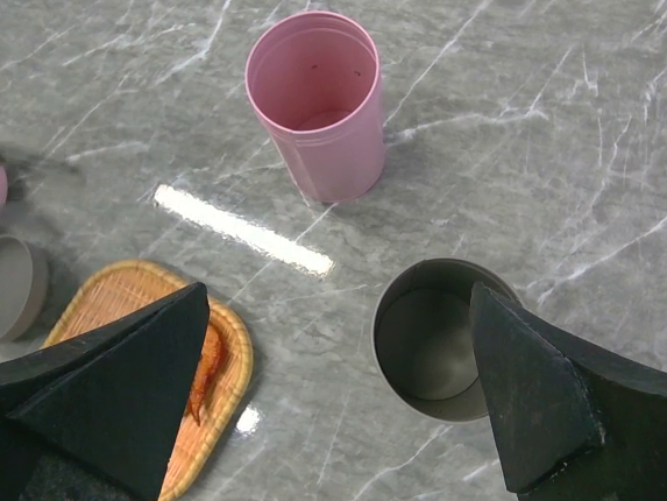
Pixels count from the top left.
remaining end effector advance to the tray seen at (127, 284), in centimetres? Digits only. 17.6
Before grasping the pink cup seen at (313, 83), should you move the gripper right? No
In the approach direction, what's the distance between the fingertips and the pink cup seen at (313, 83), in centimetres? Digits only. 31.9
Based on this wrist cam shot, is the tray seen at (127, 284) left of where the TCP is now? Yes
